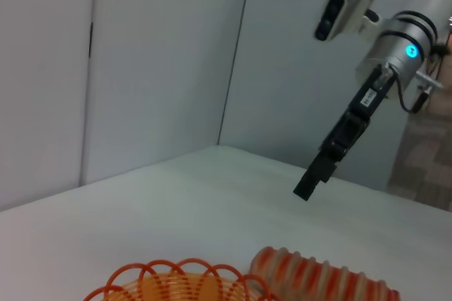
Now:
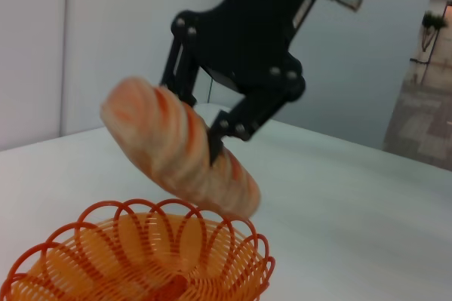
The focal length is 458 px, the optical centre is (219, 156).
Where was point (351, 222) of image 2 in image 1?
[359, 270]
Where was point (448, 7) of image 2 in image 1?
[451, 36]
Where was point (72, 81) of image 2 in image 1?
[92, 133]
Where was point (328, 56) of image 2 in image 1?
[334, 100]
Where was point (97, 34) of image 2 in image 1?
[116, 88]
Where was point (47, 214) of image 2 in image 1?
[73, 268]
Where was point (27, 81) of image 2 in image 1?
[52, 136]
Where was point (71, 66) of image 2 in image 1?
[92, 120]
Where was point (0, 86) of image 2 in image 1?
[27, 143]
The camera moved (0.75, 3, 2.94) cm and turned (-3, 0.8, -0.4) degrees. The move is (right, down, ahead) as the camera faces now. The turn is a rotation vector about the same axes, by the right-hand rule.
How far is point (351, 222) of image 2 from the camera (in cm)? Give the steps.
Match in image 1: (359, 270)
Lens distortion: small
With the camera's turn undone = (359, 270) rotated by (3, -0.8, 0.4) degrees = (350, 245)
Disparity in y = 245 - 222 = 23 px
Pixels from centre = 245 - 156 = 89 px
Depth = (focal length × move down - pixels from centre × move ahead) / disparity = (458 × 3 - 89 × 2.94) / 23 = (1374 - 261.66) / 23 = 1112.34 / 23 = 48.4 cm
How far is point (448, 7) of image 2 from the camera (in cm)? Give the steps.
Match in image 1: (451, 36)
Lens distortion: small
With the camera's turn undone = (451, 36) rotated by (3, -0.8, 0.4) degrees = (447, 13)
Disparity in y = 13 - 7 = 6 px, too small to triangulate
Depth ≈ 329.3 cm
